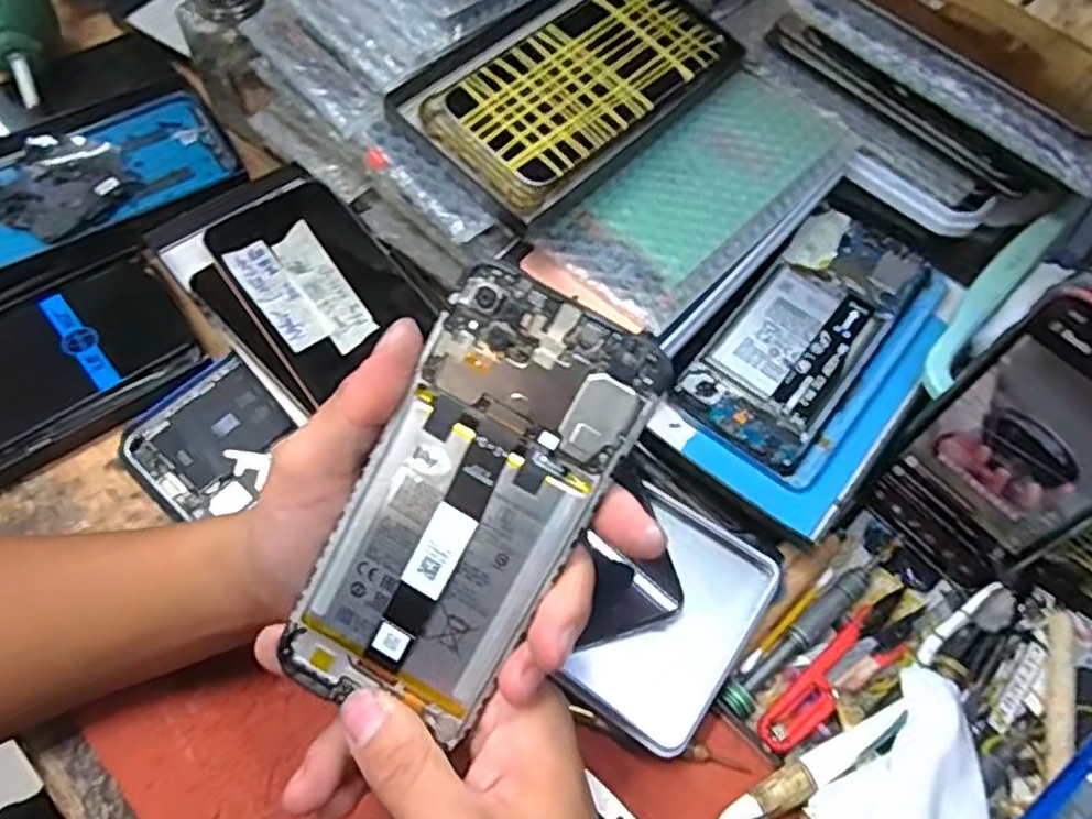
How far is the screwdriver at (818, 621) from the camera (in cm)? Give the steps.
Edge pixels: (892, 540), (728, 716)
Real size parallel to the image plane ≈ 11.3 cm
Apparent size = sqrt((892 - 728)^2 + (716 - 540)^2) = 241 px
Focal length ≈ 770 px
Distance from the camera = focal length * real size / apparent size = 770 * 11.3 / 241 = 36.1 cm
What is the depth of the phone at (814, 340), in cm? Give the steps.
Edge pixels: (869, 228), (725, 440)
Real size parallel to the image plane ≈ 13.3 cm
Apparent size = sqrt((869 - 725)^2 + (440 - 228)^2) = 256 px
Distance from the camera = focal length * real size / apparent size = 770 * 13.3 / 256 = 40.0 cm
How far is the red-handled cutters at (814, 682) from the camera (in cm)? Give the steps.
Edge pixels: (758, 738), (907, 590)
Real size parallel to the image plane ≈ 9.6 cm
Apparent size = sqrt((907 - 758)^2 + (738 - 590)^2) = 210 px
Distance from the camera = focal length * real size / apparent size = 770 * 9.6 / 210 = 35.2 cm
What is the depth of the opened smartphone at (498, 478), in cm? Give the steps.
Edge pixels: (553, 290), (338, 703)
Real size parallel to the image plane ≈ 15.3 cm
Apparent size = sqrt((553 - 338)^2 + (703 - 290)^2) = 466 px
Distance from the camera = focal length * real size / apparent size = 770 * 15.3 / 466 = 25.3 cm
